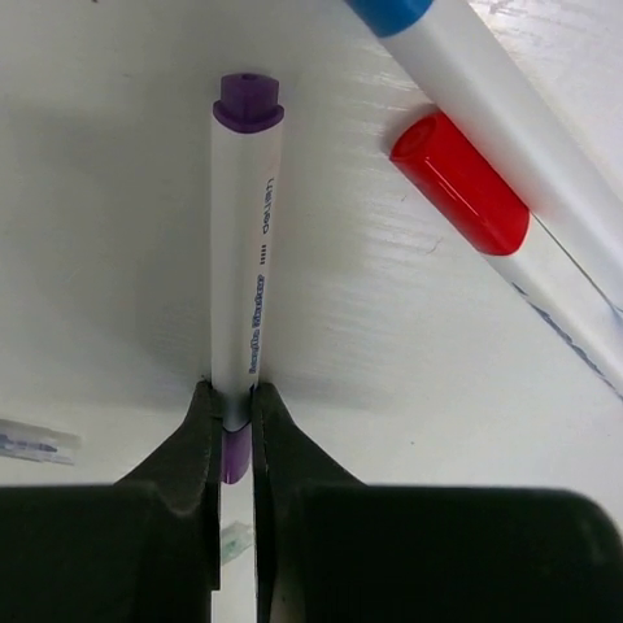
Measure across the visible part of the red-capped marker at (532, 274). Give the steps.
Actual size ~ 1.3 cm
Opposite edges: (516, 290), (561, 248)
Size in pixels = sqrt((561 - 516)**2 + (290 - 248)**2) = 62 px
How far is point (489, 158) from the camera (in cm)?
9.4
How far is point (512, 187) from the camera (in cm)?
9.9
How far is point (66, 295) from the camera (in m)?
0.126
